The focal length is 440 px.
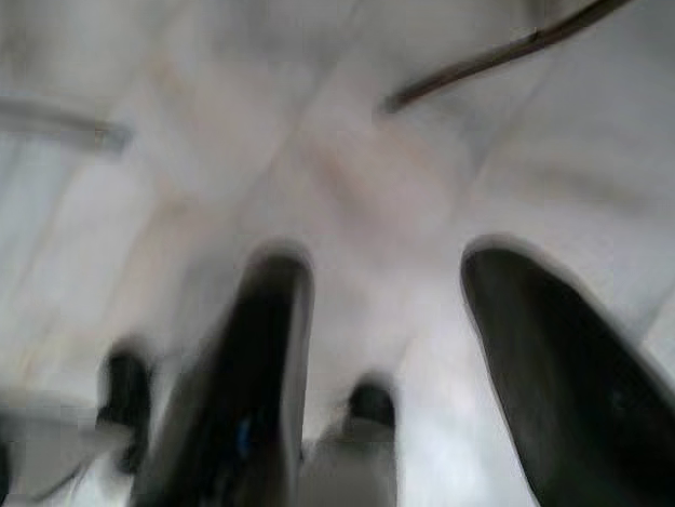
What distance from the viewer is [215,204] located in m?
0.660

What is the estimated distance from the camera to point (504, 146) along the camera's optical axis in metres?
0.635

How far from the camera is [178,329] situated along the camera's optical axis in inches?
25.67

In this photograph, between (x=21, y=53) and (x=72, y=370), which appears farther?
(x=21, y=53)

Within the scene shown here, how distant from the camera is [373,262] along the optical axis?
2.067ft

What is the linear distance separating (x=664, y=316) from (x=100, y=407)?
2.573 feet

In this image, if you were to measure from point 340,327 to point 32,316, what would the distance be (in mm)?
471

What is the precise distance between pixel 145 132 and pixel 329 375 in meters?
0.484

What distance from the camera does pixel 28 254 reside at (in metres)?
0.676

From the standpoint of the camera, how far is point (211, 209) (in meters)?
0.660

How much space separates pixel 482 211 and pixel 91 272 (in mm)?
593

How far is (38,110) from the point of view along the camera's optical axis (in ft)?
2.521

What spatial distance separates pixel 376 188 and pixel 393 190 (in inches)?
1.00

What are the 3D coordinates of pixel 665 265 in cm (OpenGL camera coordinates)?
(46.2, -1.7, -61.3)

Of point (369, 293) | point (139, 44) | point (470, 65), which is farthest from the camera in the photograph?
point (139, 44)

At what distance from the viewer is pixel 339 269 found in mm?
632

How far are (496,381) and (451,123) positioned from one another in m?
0.610

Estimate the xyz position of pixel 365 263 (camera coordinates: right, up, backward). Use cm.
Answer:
(4.0, -1.4, -63.0)

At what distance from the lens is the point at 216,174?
2.182ft

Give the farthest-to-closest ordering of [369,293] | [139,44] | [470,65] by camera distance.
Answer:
1. [139,44]
2. [369,293]
3. [470,65]

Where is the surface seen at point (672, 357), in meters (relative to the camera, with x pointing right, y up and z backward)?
(0.463, -0.143, -0.605)

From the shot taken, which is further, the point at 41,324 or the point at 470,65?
the point at 41,324
